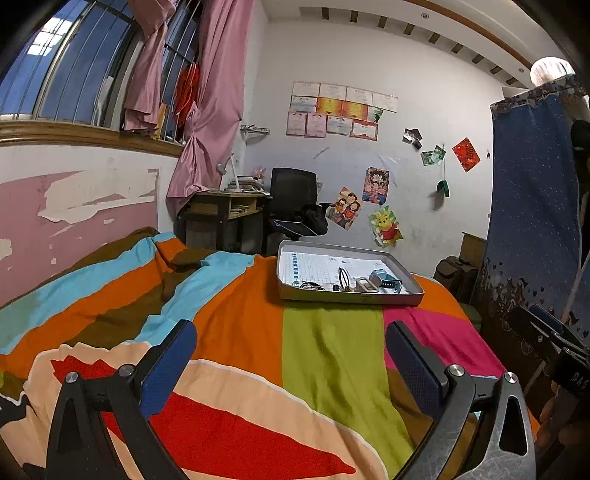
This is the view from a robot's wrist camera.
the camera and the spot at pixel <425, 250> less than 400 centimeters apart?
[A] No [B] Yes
[B]
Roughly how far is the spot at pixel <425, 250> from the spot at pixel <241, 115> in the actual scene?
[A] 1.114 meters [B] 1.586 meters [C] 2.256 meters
[C]
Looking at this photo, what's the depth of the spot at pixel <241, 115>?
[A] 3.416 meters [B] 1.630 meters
[B]
